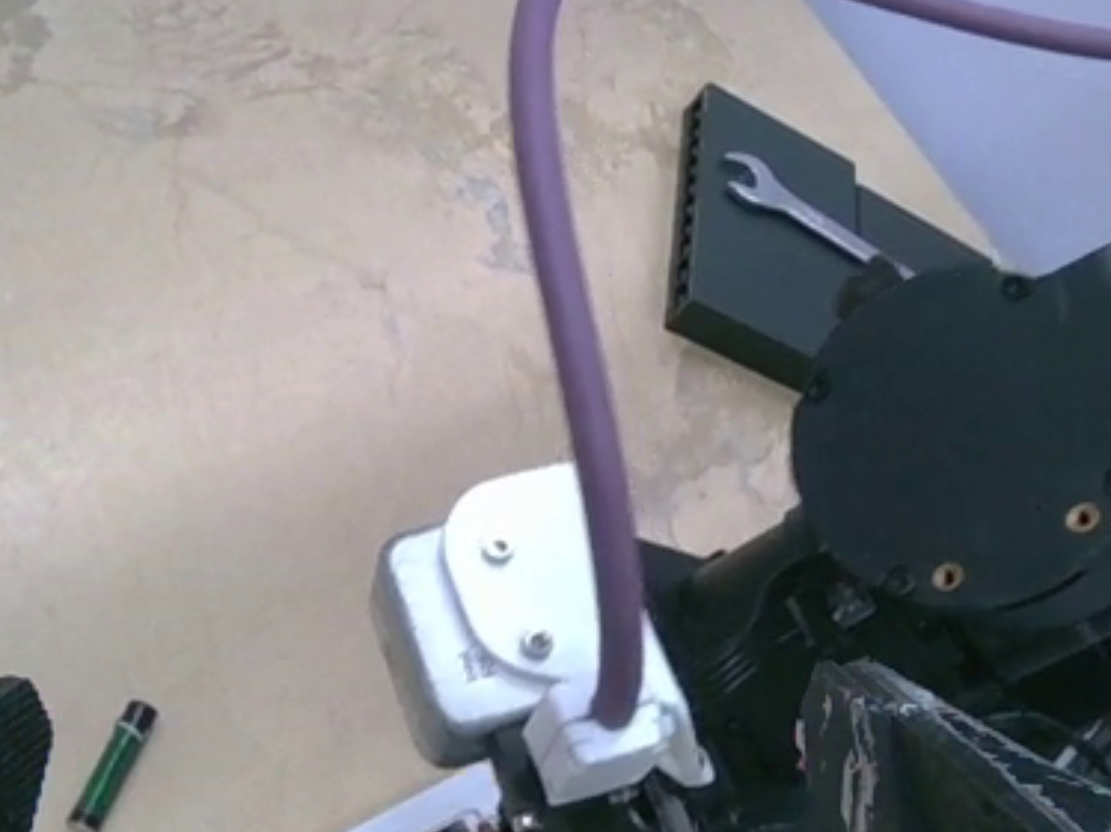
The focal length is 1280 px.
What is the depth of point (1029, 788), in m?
0.104
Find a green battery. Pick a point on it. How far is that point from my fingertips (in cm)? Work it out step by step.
Where the fingertips would meet: at (440, 688), depth ≈ 14.8 cm
Green battery: at (135, 720), depth ≈ 39.8 cm
Forward = object depth - fingertip depth = 39.8 - 14.8 = 25.0 cm
Right of the fingertips ≈ -10.9 cm
Down from the fingertips ≈ 5.1 cm
Distance = sqrt(forward^2 + right^2 + down^2) = sqrt(25.0^2 + (-10.9)^2 + 5.1^2) = 27.7 cm
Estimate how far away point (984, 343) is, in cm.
20.6
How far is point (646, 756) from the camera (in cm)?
21.0
